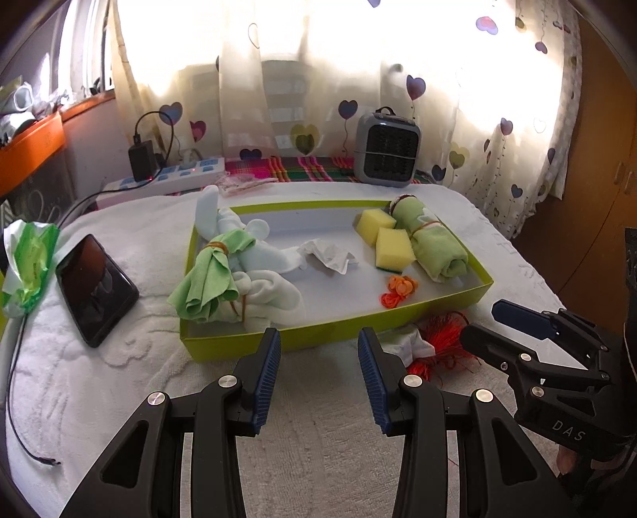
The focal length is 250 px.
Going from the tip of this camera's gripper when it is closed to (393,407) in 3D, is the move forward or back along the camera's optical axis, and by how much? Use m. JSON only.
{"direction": "back", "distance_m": 0.061}

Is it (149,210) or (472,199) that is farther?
(472,199)

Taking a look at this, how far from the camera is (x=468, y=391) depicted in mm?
157

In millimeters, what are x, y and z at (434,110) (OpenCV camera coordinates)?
(273, -374, 434)

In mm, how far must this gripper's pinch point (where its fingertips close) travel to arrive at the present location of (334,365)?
54

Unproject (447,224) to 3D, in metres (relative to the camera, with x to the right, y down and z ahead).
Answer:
(0.194, -0.069, 0.327)

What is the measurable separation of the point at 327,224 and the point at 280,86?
0.32 meters

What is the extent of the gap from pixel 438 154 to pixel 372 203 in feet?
1.24

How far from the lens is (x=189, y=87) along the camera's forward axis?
1.030 ft

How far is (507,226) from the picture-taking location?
27.91 inches

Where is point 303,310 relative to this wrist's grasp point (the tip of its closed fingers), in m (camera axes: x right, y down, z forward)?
(-0.010, -0.005, 0.052)

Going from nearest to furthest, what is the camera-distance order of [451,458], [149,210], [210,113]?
[451,458] → [149,210] → [210,113]

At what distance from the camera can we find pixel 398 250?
0.22m

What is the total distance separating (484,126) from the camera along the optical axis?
47.6 cm

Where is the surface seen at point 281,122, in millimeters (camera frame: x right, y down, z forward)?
(-73, -297, 424)

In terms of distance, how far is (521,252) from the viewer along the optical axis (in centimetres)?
74.1

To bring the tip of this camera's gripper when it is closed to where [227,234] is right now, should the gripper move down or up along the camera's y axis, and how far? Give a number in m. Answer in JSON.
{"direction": "up", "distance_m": 0.064}

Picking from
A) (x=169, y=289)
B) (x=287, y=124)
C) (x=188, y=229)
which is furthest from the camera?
(x=287, y=124)

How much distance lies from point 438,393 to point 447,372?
127 mm

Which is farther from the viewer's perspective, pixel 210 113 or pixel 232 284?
pixel 210 113

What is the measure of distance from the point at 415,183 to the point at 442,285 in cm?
32.7

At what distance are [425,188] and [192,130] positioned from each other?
1.563 ft

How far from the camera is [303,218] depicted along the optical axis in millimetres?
266

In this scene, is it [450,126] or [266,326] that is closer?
[266,326]

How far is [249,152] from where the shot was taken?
446 millimetres

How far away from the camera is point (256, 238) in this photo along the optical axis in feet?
0.68

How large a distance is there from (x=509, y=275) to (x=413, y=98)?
447mm
